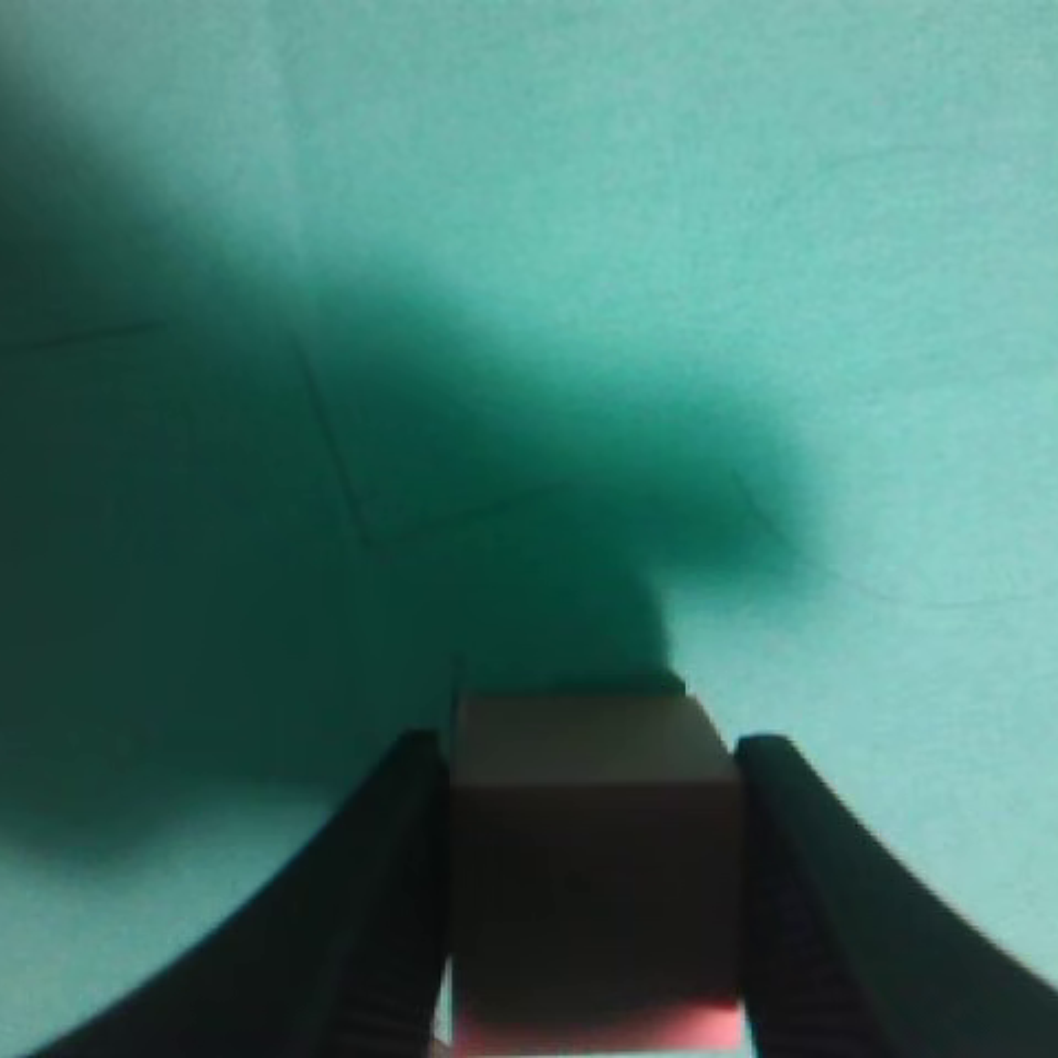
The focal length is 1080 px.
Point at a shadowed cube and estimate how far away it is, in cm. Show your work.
Pixel: (598, 803)
Opposite edges: (456, 875), (742, 873)
Span in pixels = sqrt((742 - 456)**2 + (875 - 873)**2) = 286 px
Actual span ~ 2.7 cm
Distance from the camera = focal length * actual span / span in pixels = 1080 * 2.7 / 286 = 10.2 cm
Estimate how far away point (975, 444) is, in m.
0.141
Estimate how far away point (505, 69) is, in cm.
13.2
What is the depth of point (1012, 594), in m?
0.143
